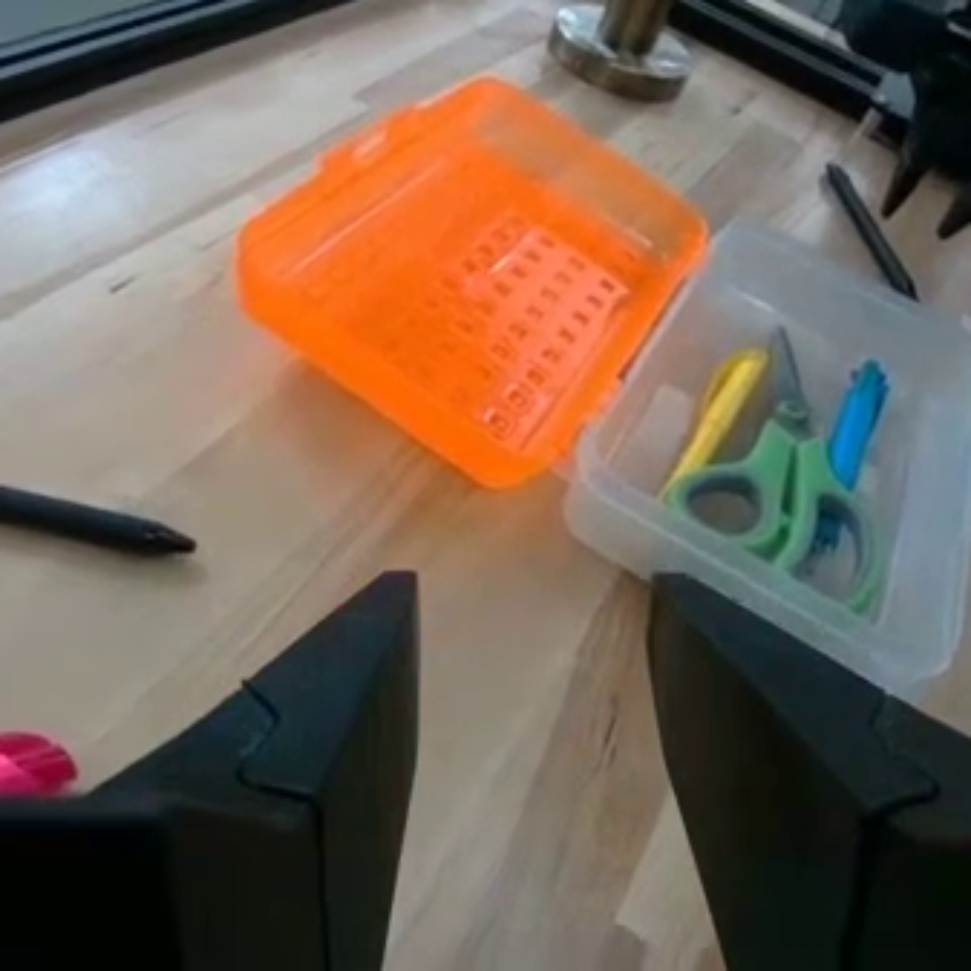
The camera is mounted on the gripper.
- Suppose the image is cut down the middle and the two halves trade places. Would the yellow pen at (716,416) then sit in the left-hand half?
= yes
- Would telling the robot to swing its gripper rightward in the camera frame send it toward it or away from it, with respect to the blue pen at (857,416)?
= toward it
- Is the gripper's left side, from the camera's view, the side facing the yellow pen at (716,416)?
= no
